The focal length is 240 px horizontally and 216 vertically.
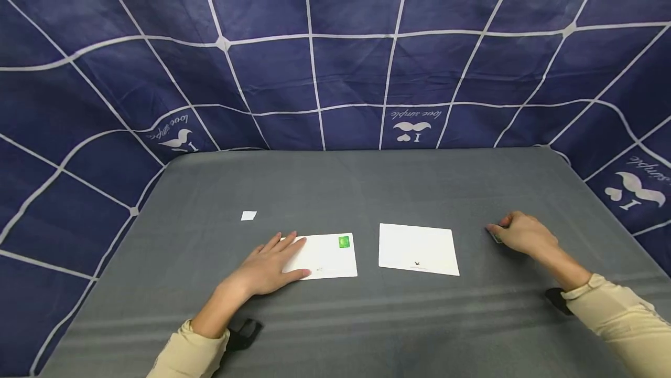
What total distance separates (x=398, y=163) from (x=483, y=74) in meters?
0.264

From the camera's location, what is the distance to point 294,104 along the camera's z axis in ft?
1.744

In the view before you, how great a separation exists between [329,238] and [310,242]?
3.9 cm

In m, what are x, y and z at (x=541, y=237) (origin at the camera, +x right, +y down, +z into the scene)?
(0.303, 0.080, 0.362)

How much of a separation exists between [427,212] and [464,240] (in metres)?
0.091

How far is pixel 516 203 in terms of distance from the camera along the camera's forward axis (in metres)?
0.537

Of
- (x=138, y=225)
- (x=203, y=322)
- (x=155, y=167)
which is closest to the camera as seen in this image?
(x=203, y=322)

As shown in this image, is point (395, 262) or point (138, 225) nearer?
point (395, 262)

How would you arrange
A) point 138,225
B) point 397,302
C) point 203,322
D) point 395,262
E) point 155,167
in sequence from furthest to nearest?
1. point 155,167
2. point 138,225
3. point 395,262
4. point 397,302
5. point 203,322

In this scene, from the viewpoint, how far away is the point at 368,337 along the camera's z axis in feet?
1.199

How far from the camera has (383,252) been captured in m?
0.451

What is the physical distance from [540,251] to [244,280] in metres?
0.417

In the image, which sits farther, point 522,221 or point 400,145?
point 400,145

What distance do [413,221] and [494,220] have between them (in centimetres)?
17.1

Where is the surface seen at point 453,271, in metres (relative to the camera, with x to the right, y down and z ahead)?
(0.202, 0.161, 0.428)

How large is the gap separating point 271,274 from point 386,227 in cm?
24.2

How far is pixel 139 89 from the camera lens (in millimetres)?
479

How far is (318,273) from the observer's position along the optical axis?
1.398ft

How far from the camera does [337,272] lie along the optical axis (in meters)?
0.426

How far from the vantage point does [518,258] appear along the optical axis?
450mm

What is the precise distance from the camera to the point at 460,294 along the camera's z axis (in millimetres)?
404

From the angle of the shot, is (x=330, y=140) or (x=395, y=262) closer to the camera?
(x=395, y=262)

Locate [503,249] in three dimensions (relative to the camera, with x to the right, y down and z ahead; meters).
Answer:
(0.313, 0.128, 0.461)
